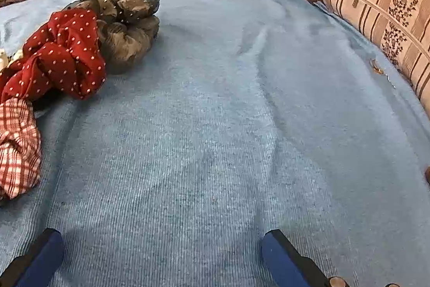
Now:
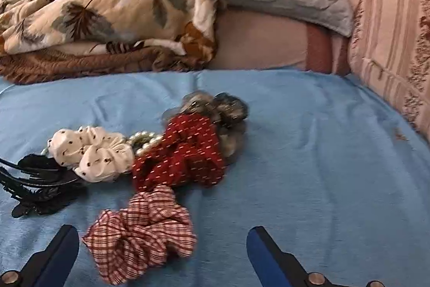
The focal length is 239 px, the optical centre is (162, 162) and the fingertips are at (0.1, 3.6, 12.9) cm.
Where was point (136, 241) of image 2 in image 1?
out of view
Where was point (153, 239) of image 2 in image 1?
out of view
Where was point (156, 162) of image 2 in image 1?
[15, 71]
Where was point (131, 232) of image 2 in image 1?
out of view
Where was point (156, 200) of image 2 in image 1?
out of view
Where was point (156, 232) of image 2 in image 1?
out of view
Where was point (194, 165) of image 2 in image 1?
[54, 67]
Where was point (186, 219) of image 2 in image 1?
[22, 142]
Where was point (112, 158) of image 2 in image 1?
out of view
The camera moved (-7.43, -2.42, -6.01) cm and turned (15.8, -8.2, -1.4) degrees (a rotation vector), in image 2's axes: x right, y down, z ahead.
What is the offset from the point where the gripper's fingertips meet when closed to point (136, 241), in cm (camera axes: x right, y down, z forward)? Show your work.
Same point in image 1: out of view, so can't triangulate
Depth ≈ 15.7 cm
Right of the camera ≈ -1.8 cm
Down from the camera ≈ 5.4 cm
From the fingertips = (right, down, depth) - fingertips = (-1.8, 5.4, 15.7) - (0.1, 3.6, 12.9) = (-1.9, 1.8, 2.8) cm
Between the fingers? no
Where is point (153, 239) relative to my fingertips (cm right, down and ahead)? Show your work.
Same point in image 1: out of view, so can't triangulate
Depth ≈ 16.0 cm
Right of the camera ≈ -0.6 cm
Down from the camera ≈ 5.4 cm
From the fingertips = (right, down, depth) - fingertips = (-0.6, 5.4, 16.0) - (0.1, 3.6, 12.9) = (-0.7, 1.8, 3.1) cm
Between the fingers? no
